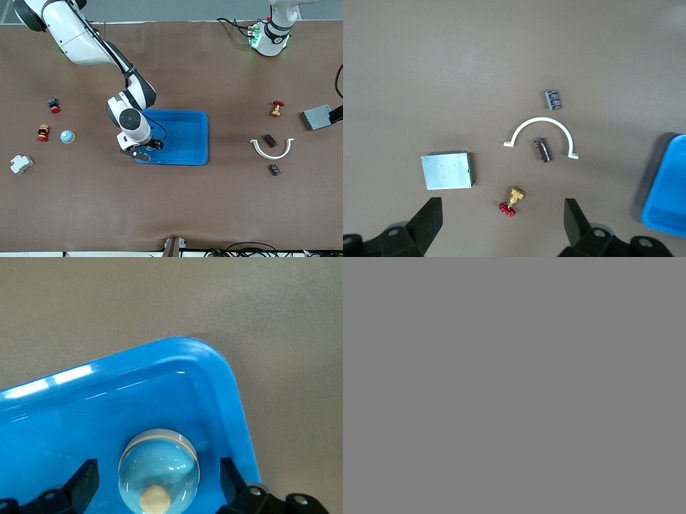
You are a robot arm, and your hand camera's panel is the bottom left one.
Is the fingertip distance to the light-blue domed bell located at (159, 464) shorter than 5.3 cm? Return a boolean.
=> true
